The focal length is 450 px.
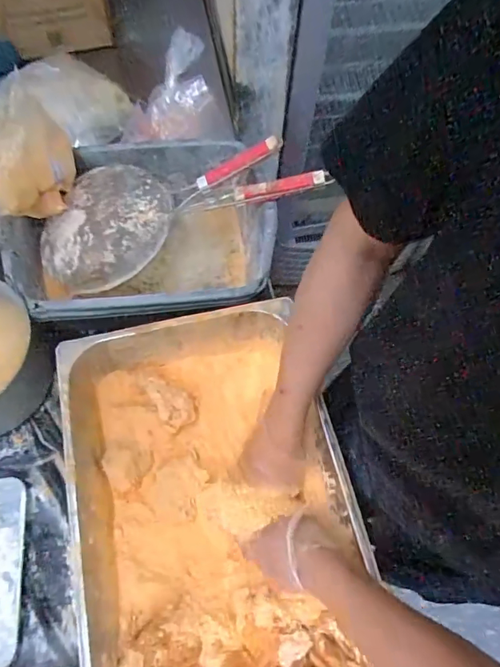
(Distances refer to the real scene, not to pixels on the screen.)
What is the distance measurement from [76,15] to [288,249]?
2.529 feet

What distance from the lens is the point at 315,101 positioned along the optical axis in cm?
115.7

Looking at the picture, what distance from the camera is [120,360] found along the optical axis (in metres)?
0.64

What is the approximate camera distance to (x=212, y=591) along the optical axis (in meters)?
0.56

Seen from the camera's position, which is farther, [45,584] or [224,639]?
[45,584]

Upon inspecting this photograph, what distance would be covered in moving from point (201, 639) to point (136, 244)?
1.726 feet

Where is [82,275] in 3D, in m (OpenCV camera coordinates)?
(-0.250, -0.085, 0.658)

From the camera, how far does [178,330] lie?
61.0cm

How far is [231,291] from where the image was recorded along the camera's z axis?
2.119 ft

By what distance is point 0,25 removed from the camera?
1030 millimetres

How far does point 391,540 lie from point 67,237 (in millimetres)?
578

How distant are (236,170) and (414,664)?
63.7 centimetres

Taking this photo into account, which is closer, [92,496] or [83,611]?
[83,611]

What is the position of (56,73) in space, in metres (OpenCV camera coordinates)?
(-0.372, -0.494, 0.870)

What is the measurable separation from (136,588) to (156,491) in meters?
0.13

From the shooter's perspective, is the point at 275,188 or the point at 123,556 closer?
the point at 123,556

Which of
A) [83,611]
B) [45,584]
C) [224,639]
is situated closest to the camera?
[83,611]

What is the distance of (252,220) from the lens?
78.1 centimetres

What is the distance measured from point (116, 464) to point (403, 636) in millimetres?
397

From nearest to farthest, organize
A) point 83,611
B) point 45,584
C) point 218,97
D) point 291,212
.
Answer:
point 83,611, point 45,584, point 291,212, point 218,97

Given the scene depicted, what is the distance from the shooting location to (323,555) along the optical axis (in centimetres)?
47.5

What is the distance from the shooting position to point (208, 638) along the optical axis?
0.52m

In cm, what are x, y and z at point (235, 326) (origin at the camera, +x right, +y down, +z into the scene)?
(-2.2, -0.8, 63.5)
